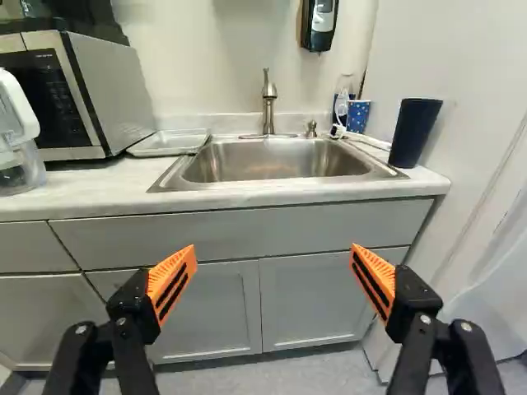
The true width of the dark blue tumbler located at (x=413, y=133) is 3.1 inches.
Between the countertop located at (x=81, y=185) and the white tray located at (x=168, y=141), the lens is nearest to the countertop.
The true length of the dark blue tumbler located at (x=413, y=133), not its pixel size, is 6.7 inches.
